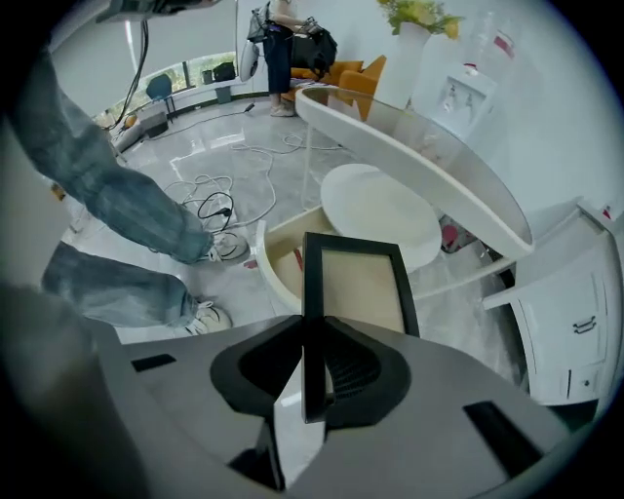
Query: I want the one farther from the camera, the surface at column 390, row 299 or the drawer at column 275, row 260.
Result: drawer at column 275, row 260
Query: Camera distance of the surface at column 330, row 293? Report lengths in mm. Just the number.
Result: 119
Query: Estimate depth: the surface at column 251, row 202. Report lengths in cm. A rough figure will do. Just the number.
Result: 63
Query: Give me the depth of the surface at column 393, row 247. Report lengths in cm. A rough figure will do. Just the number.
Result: 14
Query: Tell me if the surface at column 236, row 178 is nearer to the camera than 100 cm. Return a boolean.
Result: true
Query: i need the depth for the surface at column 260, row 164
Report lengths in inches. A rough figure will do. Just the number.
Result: 31
